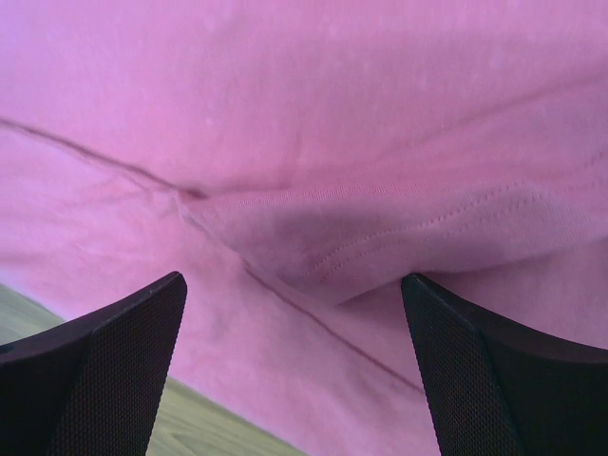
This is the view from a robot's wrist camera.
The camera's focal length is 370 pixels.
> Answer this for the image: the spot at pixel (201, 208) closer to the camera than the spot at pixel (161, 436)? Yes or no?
yes
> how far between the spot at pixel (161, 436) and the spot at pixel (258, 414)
approximately 3.6 inches
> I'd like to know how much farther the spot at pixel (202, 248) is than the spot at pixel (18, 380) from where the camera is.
approximately 5.1 inches
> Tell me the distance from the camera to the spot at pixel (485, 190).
approximately 4.7 inches
